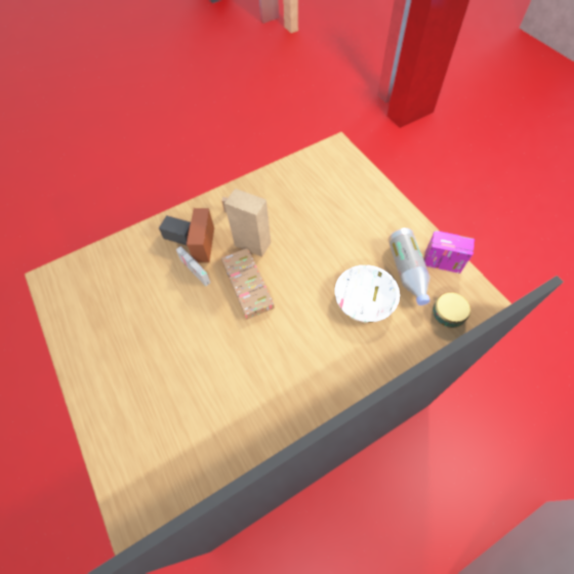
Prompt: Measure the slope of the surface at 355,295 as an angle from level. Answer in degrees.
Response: ~0 degrees

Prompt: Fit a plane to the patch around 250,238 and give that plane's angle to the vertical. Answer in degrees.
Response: ~0 degrees

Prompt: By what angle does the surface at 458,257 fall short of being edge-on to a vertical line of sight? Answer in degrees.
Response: ~1 degree

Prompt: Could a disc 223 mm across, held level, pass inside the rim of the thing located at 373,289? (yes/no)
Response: no

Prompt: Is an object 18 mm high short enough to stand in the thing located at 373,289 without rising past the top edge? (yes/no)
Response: yes

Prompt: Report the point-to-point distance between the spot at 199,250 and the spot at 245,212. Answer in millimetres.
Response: ~178 mm

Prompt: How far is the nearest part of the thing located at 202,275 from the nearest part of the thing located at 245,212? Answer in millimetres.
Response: ~123 mm

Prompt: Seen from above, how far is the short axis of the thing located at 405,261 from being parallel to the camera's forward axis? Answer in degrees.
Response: ~82 degrees

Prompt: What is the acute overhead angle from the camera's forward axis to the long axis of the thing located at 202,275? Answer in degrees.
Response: ~40 degrees

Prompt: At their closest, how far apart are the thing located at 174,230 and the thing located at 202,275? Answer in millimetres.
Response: ~37 mm

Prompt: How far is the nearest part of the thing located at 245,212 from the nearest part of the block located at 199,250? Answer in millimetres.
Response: ~64 mm

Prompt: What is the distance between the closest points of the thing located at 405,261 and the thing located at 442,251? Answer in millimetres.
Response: ~11 mm

